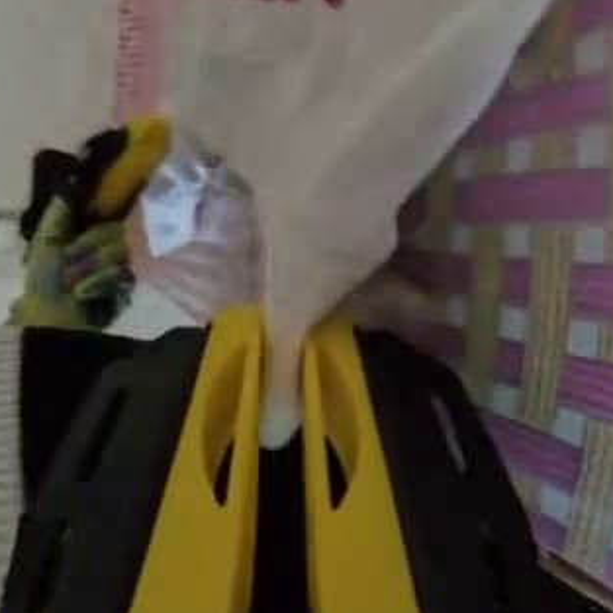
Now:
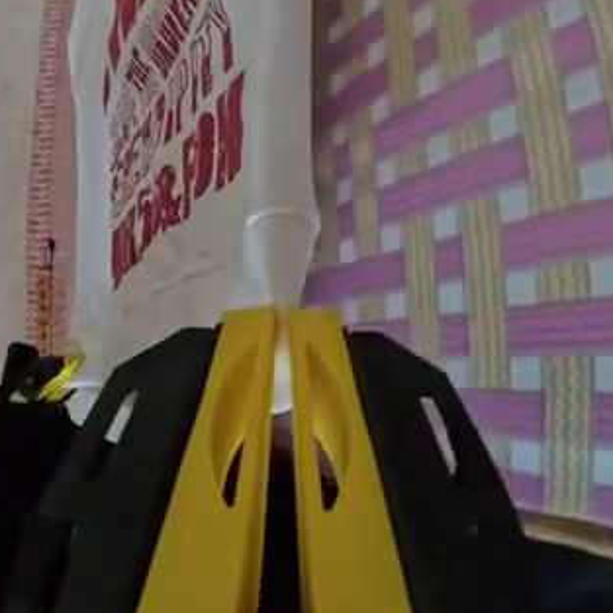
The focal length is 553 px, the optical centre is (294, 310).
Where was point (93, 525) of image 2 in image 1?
on the gripper
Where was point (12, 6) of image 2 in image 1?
out of view
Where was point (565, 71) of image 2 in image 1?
moved
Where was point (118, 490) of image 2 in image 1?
on the gripper
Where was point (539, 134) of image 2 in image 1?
moved
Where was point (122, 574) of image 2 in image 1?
on the gripper
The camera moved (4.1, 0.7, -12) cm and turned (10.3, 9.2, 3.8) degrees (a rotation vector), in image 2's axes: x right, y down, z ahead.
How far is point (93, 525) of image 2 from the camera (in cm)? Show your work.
Match in image 1: it moves with the camera, so can't triangulate
Estimated depth ≈ 6.9 cm
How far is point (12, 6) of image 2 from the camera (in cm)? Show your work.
Match in image 1: out of view, so can't triangulate
Estimated depth ≈ 119.3 cm
